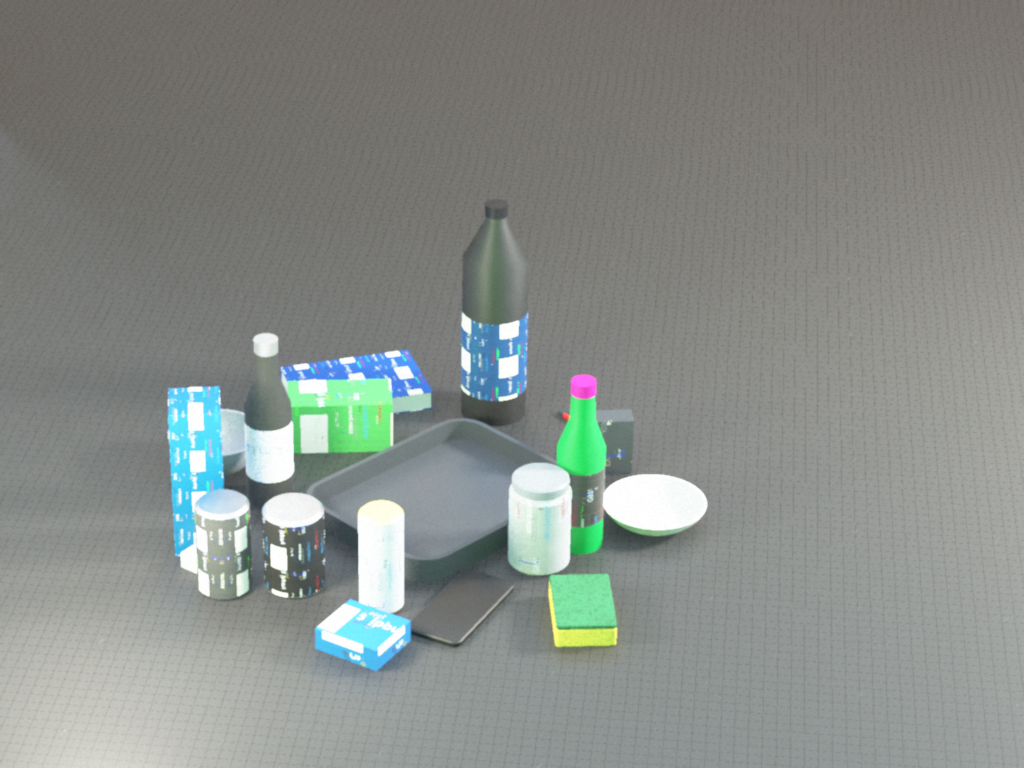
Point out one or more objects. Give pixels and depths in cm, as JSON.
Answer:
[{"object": "phone", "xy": [461, 607], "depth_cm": 323.1}, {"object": "box", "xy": [363, 635], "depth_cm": 313.8}]

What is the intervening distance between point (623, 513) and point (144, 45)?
5.760ft

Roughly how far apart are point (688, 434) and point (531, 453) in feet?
0.782

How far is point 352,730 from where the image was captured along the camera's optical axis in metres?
3.026

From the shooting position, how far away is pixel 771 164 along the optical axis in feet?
14.407

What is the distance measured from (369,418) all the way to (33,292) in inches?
26.87

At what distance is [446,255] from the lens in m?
4.079

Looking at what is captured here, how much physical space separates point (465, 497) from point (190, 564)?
1.243 feet

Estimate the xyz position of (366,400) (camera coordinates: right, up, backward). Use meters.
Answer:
(-0.191, -0.022, -3.537)

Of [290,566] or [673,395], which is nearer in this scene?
[290,566]

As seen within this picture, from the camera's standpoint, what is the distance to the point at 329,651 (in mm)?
3153

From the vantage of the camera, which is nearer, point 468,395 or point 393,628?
point 393,628

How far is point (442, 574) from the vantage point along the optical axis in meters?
3.297

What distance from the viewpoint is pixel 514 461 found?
11.624ft

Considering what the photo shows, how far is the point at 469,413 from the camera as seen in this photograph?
363.4 cm

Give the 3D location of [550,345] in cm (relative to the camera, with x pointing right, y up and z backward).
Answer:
(5.5, 5.5, -383.3)

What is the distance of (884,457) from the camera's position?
140.74 inches

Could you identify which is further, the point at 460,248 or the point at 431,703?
the point at 460,248
